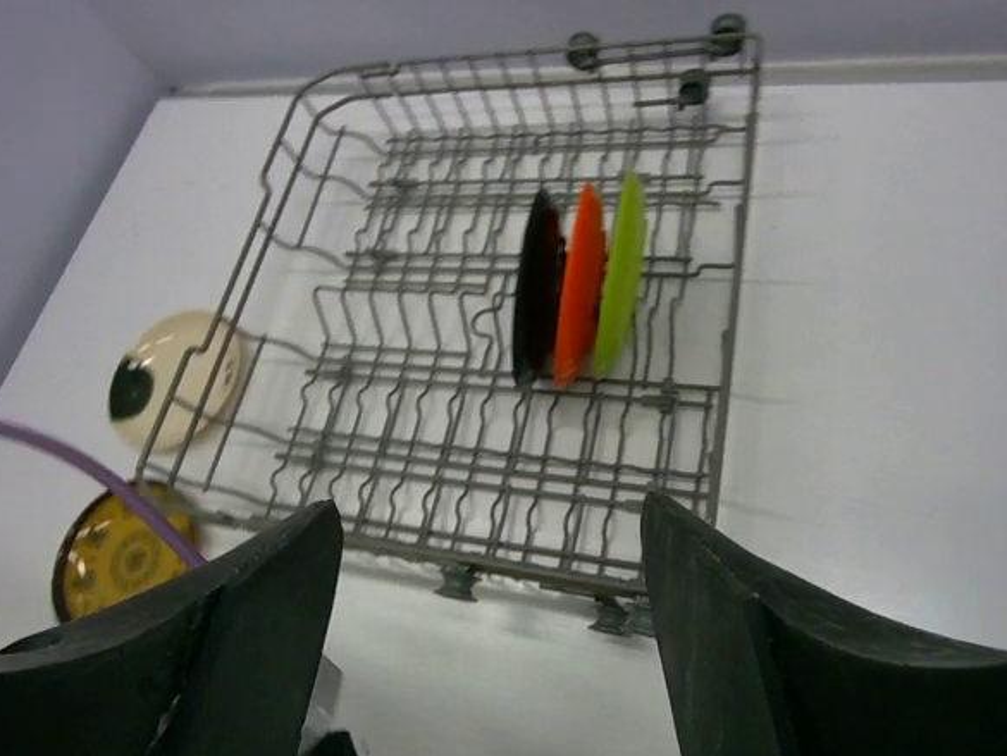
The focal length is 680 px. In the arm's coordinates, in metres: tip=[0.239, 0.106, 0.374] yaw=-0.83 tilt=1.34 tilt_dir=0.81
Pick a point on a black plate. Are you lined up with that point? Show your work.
Black plate: at (543, 245)
Going straight down, the gripper lands at: (662, 671)
Error right in the image ≈ -0.036 m
Error up in the image ≈ 0.254 m
Image right, in the arm's axes = (cos(yaw), sin(yaw)) = (cos(-0.83), sin(-0.83)) = (0.675, -0.738)
Image up, in the arm's axes = (-sin(yaw), cos(yaw)) = (0.738, 0.675)
Move = error right × image right + error up × image up = -0.036 × (0.675, -0.738) + 0.254 × (0.738, 0.675) = (0.163, 0.198) m
New position = tip + move = (0.239, 0.106) + (0.163, 0.198) = (0.402, 0.304) m
Distance to move = √(0.163² + 0.198²) = 0.256 m
Lined up (within 0.02 m)? 0.256 ≥ 0.02, so no
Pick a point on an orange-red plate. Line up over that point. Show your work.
Orange-red plate: at (577, 314)
Going straight down, the gripper lands at: (662, 671)
Error right in the image ≈ -0.019 m
Error up in the image ≈ 0.203 m
Image right, in the arm's axes = (cos(yaw), sin(yaw)) = (cos(-0.83), sin(-0.83)) = (0.675, -0.738)
Image up, in the arm's axes = (-sin(yaw), cos(yaw)) = (0.738, 0.675)
Move = error right × image right + error up × image up = -0.019 × (0.675, -0.738) + 0.203 × (0.738, 0.675) = (0.137, 0.151) m
New position = tip + move = (0.239, 0.106) + (0.137, 0.151) = (0.376, 0.257) m
Distance to move = √(0.137² + 0.151²) = 0.204 m
Lined up already (within 0.02 m)? 0.204 ≥ 0.02, so no
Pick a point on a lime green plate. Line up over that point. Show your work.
Lime green plate: at (627, 240)
Going straight down, the gripper lands at: (662, 671)
Error right in the image ≈ 0.019 m (measured in the arm's xy plane; from this camera angle, the point appears left of the landing spot)
Error up in the image ≈ 0.240 m
Image right, in the arm's axes = (cos(yaw), sin(yaw)) = (cos(-0.83), sin(-0.83)) = (0.675, -0.738)
Image up, in the arm's axes = (-sin(yaw), cos(yaw)) = (0.738, 0.675)
Move = error right × image right + error up × image up = 0.019 × (0.675, -0.738) + 0.240 × (0.738, 0.675) = (0.190, 0.148) m
New position = tip + move = (0.239, 0.106) + (0.190, 0.148) = (0.429, 0.254) m
Distance to move = √(0.190² + 0.148²) = 0.241 m
Lined up already (within 0.02 m)? 0.241 ≥ 0.02, so no
